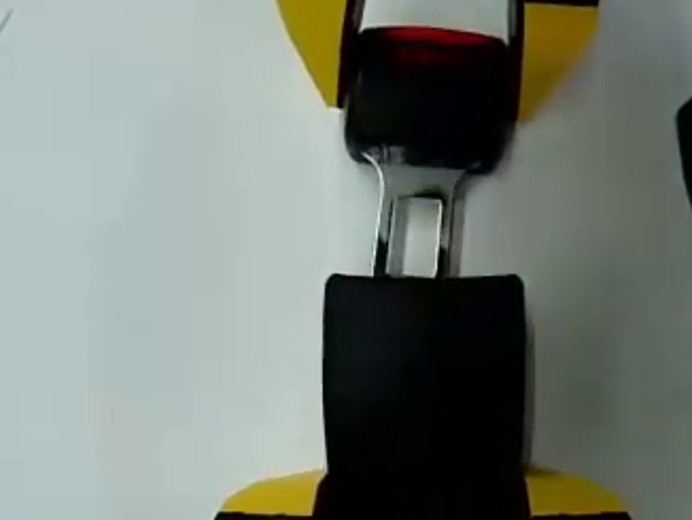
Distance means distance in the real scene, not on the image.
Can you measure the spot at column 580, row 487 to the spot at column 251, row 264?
roughly 12 centimetres

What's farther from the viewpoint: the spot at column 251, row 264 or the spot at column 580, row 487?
The farther one is the spot at column 251, row 264.

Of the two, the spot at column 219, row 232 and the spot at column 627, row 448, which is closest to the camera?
The closer one is the spot at column 627, row 448.

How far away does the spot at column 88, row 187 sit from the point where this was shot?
The depth is 18 centimetres.

